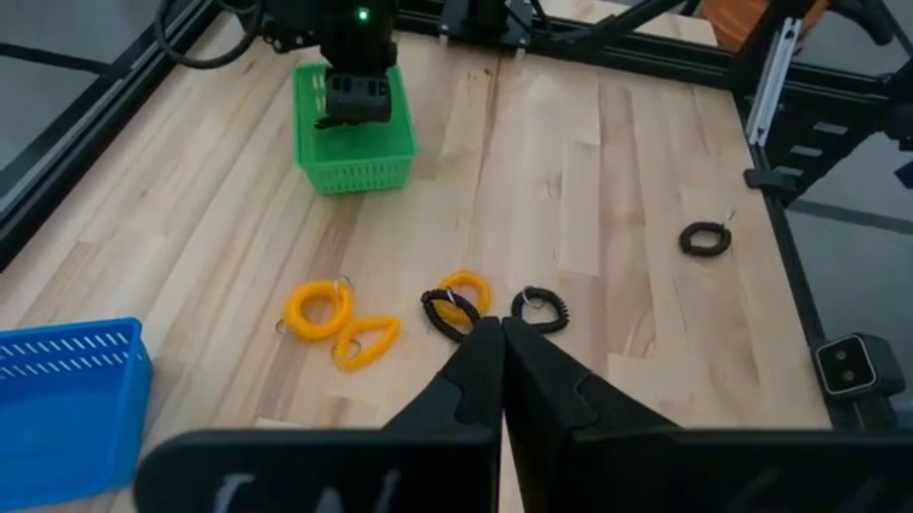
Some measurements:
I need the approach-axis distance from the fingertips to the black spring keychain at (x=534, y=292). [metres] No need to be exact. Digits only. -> 0.30
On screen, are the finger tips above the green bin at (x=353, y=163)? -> no
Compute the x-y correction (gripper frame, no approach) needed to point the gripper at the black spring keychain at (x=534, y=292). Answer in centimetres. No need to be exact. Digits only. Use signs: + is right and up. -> (6, -12)
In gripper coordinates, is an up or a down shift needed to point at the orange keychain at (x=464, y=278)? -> down
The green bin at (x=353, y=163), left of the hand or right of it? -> left
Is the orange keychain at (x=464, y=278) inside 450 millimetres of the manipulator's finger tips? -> yes
